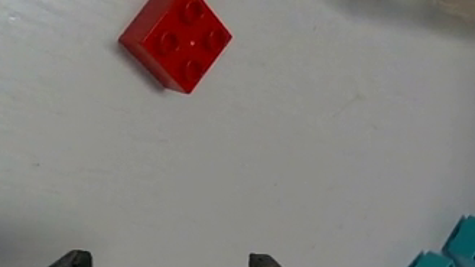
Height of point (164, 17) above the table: 1.9 cm
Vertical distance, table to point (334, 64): 0.0 cm
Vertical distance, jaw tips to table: 10.0 cm
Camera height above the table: 21.5 cm
